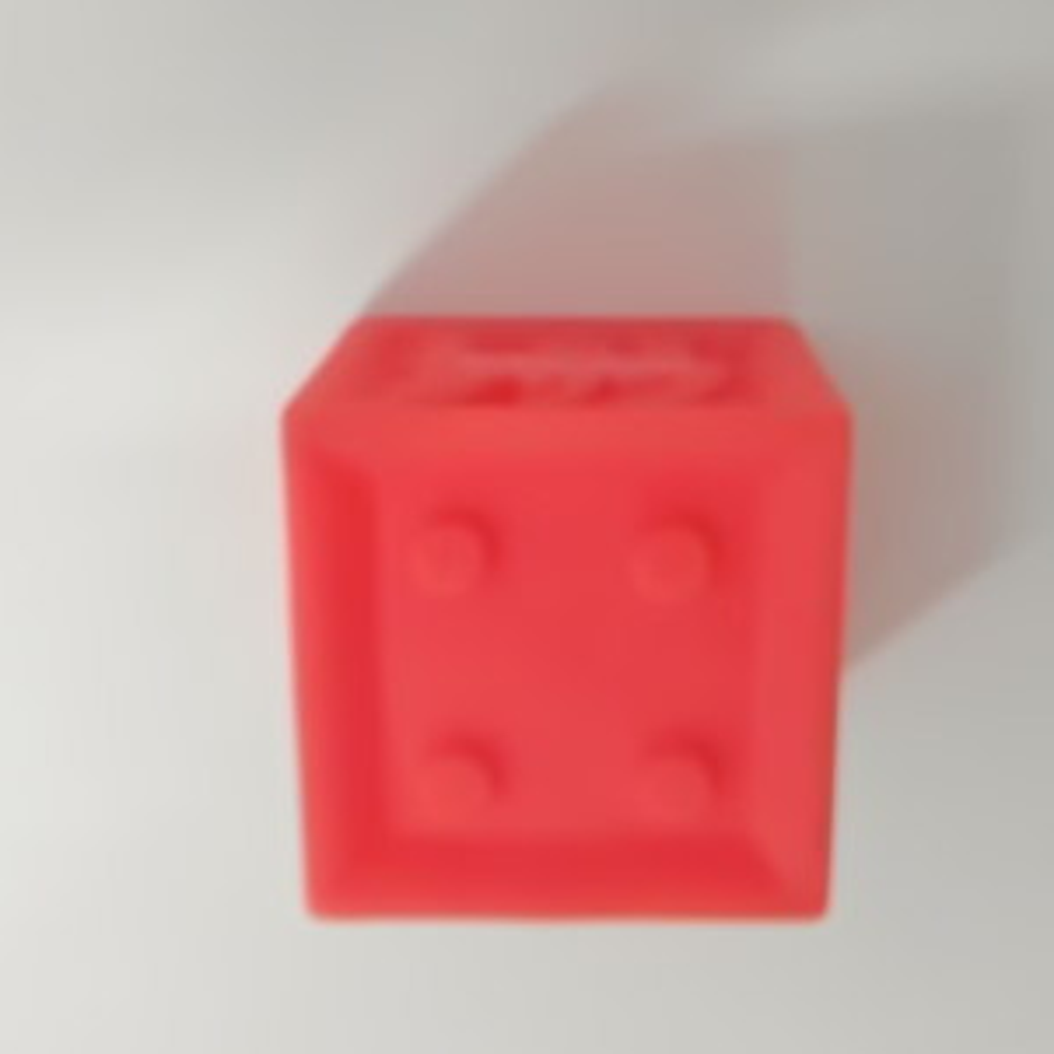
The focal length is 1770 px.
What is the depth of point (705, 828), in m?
0.18
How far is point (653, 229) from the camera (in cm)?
20.8
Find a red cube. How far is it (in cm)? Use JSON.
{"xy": [569, 527], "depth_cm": 16.9}
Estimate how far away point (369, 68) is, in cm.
20.3
